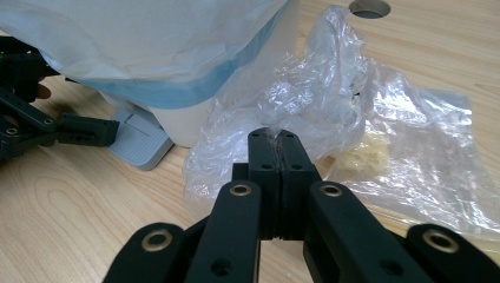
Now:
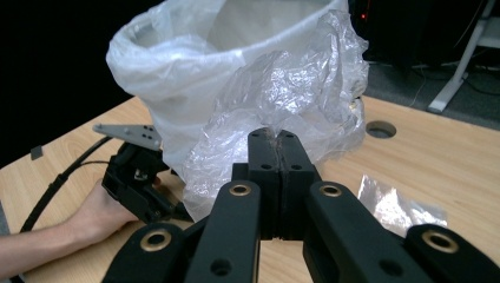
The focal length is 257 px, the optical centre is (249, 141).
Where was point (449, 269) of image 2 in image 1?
on the gripper
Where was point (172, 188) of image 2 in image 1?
[77, 105]
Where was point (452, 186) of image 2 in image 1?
[470, 67]
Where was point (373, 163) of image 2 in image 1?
[363, 48]
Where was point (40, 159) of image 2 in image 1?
out of view
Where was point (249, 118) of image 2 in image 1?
moved
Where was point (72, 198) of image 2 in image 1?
out of view
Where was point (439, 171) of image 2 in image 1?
[451, 51]
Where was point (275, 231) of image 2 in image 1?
on the gripper
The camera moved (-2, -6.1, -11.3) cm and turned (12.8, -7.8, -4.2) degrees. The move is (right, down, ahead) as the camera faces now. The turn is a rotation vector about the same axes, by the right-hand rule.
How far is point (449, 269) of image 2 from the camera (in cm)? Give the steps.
Match in image 1: it moves with the camera, so can't triangulate
Depth by eye ≈ 4.9 cm
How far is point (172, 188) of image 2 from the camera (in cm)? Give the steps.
Match in image 1: (77, 105)
Lens distortion: small
Without the rotation = (77, 105) rotated by (-12.8, 7.8, 4.2) degrees = (126, 153)
Disparity in x = 126 - 172 = -46 px
Pixels from centre = 126 - 249 = -123 px
Depth = (focal length · move right - pixels from centre · move ahead) / disparity = (257 · (-2) - (-123) · (-11.3)) / (-46) = (-514 - 1389.9) / (-46) = -1903.9 / (-46) = 41.4 cm
